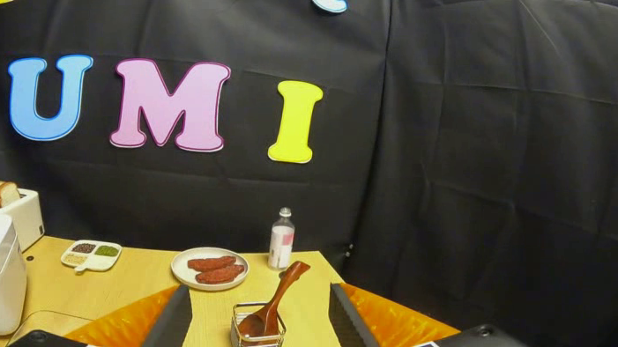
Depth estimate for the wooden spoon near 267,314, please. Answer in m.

roughly 0.414 meters

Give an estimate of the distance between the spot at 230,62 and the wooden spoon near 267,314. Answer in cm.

roughly 82.1 centimeters

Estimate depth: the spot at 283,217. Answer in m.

roughly 0.754 meters

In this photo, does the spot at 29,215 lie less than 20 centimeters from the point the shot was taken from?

no

